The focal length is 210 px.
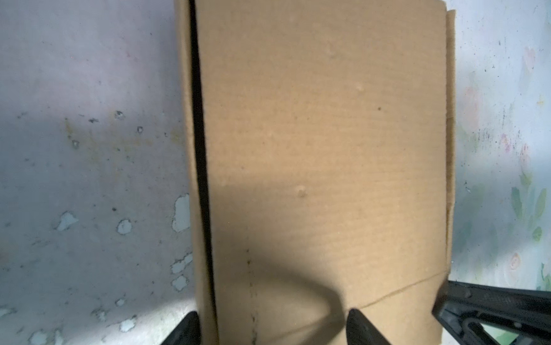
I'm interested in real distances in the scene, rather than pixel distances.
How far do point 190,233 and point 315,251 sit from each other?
7.3cm

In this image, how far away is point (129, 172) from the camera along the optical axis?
11.0 centimetres

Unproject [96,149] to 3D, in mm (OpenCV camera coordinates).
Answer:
(-88, -10, 106)

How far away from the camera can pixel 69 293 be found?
0.096 metres

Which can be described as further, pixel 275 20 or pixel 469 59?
pixel 469 59

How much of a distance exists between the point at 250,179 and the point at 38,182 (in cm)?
9.9

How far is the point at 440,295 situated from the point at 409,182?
0.247 feet

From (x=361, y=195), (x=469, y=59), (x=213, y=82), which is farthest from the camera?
(x=469, y=59)

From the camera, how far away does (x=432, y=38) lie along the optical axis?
0.130 metres

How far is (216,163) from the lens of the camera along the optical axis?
0.075 metres

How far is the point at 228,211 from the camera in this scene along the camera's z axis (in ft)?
0.249

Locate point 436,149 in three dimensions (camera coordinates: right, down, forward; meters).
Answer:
(0.096, -0.012, 0.130)

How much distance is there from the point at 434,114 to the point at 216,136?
0.420 ft

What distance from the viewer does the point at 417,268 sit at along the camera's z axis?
0.119 m

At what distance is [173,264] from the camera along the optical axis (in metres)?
0.115

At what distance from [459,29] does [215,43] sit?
292 mm

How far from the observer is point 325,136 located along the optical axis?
0.096m

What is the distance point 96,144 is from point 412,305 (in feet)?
0.617

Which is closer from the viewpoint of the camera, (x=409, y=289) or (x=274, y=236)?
(x=274, y=236)

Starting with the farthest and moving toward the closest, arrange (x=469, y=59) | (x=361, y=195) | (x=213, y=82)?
(x=469, y=59) → (x=361, y=195) → (x=213, y=82)

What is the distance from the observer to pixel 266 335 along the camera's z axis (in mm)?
79

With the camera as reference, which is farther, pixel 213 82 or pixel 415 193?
pixel 415 193

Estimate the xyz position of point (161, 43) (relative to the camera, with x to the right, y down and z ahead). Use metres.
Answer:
(-0.062, -0.064, 0.122)
